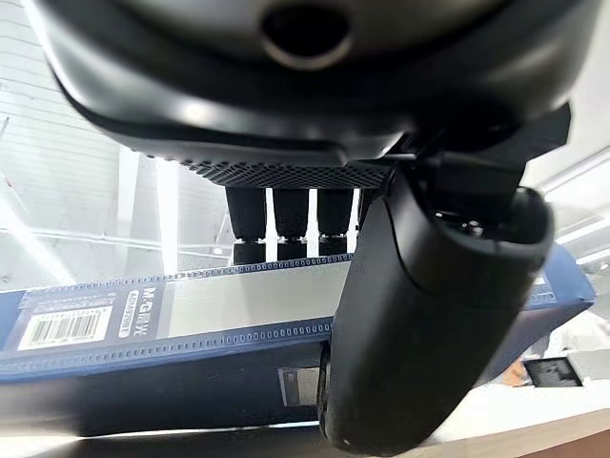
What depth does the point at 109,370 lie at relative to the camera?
100 mm

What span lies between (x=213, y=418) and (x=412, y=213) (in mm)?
144

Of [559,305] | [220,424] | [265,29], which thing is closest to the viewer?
[265,29]

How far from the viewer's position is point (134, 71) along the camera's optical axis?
0.163 ft

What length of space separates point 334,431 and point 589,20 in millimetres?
111

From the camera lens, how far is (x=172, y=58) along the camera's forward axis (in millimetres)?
48

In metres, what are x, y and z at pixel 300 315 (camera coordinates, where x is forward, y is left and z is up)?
(0.105, 0.007, -0.027)

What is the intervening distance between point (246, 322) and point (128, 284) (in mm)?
58

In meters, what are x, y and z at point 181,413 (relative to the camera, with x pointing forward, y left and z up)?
(0.132, 0.063, -0.079)

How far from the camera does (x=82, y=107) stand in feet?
0.198

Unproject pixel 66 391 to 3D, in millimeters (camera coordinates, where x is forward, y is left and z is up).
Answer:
(106, 94, -55)

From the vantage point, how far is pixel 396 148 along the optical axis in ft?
0.205

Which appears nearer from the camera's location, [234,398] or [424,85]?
[424,85]

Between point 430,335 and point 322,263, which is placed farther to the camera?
point 322,263

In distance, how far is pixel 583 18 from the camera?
0.043 metres

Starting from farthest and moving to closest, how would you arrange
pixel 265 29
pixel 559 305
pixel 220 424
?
pixel 220 424 → pixel 559 305 → pixel 265 29

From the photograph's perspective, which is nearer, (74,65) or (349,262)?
(74,65)

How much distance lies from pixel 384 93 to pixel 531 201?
0.039 meters

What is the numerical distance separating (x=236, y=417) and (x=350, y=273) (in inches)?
4.46

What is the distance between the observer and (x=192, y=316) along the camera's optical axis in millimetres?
110

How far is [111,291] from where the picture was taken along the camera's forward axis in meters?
0.122

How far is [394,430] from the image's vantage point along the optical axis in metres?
0.085

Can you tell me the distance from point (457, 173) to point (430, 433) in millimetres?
77
